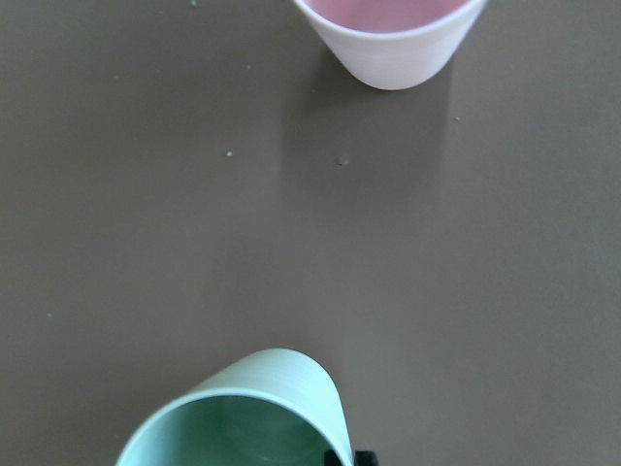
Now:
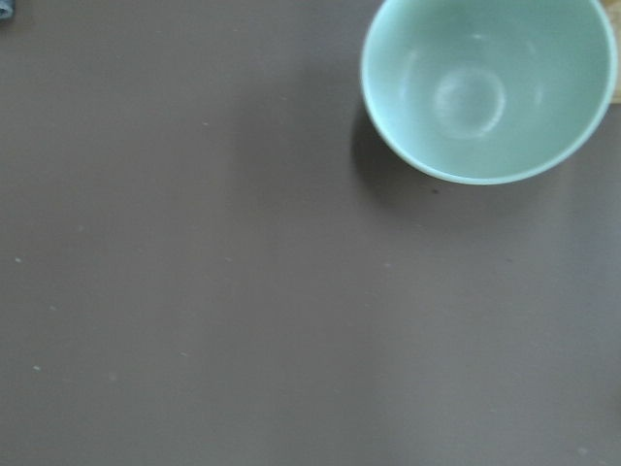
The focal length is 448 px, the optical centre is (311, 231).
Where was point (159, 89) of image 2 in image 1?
out of view
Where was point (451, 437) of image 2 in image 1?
out of view
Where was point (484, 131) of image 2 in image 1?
out of view
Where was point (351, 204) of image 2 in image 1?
out of view
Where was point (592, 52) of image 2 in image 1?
out of view
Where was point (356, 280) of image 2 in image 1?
out of view
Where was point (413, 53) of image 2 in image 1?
out of view
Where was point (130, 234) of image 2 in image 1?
out of view
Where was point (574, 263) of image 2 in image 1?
out of view
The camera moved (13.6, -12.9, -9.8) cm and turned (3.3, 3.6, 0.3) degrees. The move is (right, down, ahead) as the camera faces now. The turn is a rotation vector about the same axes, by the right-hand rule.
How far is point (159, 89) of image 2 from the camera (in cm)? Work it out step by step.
Same point in image 1: out of view, so can't triangulate
Depth by eye ≈ 32.9 cm
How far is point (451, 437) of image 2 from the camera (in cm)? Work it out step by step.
Same point in image 1: out of view, so can't triangulate
Depth by eye ≈ 28.7 cm
